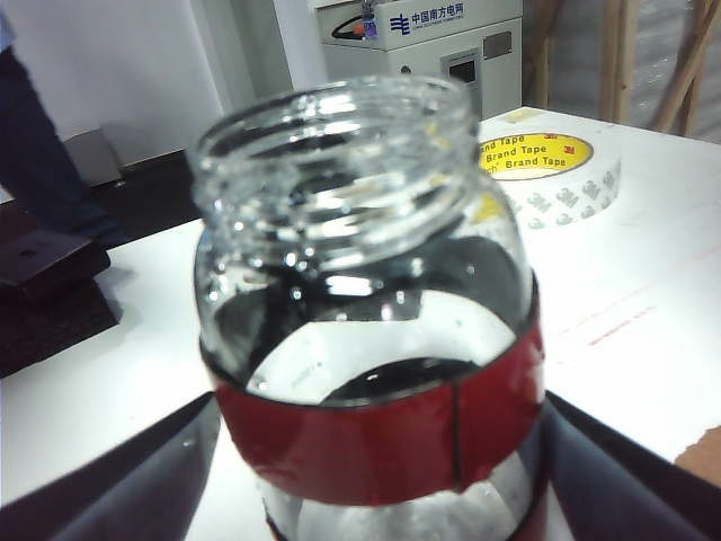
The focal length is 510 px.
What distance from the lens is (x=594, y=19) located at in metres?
1.479

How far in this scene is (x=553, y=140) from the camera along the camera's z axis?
0.359 m

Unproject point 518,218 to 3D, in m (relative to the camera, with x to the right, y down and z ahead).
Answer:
(0.088, -0.030, 0.296)

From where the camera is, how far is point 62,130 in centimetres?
295.2

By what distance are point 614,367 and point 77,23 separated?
3.387 metres

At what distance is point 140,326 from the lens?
280 millimetres

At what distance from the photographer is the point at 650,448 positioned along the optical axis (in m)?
0.165

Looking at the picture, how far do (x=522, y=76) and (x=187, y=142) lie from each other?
2.350 metres

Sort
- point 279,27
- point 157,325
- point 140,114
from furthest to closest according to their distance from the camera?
point 140,114, point 279,27, point 157,325

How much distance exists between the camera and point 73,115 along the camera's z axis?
9.680ft

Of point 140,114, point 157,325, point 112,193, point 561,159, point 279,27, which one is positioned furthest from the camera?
point 140,114

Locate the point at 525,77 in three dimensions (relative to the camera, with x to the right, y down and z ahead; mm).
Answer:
(517, -626, 1677)

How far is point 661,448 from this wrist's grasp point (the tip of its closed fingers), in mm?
126

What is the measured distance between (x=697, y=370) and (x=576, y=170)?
143mm

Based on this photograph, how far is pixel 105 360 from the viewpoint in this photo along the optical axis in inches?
10.18

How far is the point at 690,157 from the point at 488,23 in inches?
48.60

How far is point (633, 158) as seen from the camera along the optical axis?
35.9 centimetres

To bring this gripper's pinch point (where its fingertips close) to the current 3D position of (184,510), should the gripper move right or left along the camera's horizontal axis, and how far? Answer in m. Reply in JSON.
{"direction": "left", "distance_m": 0.022}

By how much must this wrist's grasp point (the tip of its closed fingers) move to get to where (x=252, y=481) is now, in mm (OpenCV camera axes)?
(-31, 37, 84)

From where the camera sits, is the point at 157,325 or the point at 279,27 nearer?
the point at 157,325

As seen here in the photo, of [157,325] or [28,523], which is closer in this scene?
[28,523]

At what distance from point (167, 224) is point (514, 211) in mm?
2272

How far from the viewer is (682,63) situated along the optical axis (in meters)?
1.543

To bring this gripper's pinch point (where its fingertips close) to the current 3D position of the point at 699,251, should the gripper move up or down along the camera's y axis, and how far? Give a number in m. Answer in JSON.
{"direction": "up", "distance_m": 0.046}

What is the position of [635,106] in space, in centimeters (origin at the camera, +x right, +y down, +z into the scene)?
(80.9, -49.0, 154.8)

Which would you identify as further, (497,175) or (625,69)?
(625,69)

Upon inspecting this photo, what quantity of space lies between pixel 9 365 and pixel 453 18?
137.4cm
